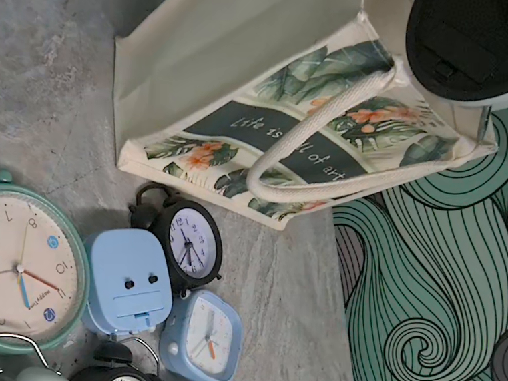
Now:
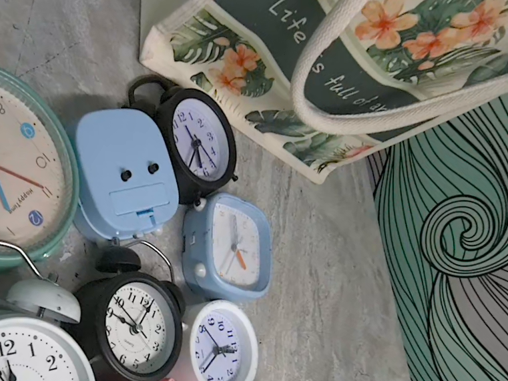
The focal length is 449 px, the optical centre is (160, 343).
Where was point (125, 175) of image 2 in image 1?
[129, 284]
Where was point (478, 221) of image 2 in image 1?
[434, 343]
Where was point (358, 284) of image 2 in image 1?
out of view
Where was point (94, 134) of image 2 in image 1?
[107, 249]
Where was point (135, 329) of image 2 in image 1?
out of view
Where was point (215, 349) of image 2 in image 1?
out of view
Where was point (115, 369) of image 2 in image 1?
out of view
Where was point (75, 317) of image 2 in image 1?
out of view
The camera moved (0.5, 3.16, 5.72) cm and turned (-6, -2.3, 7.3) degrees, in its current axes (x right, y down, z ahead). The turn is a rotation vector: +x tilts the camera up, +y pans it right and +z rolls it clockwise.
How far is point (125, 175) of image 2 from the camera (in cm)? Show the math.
Match in image 1: (129, 284)
Lens distortion: small, but non-square pixels can throw off triangulation
Depth by eye ≈ 34.9 cm
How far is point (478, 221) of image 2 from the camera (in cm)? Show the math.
Match in image 1: (434, 343)
Lens distortion: small, but non-square pixels can throw off triangulation
Depth by eye ≈ 65.3 cm
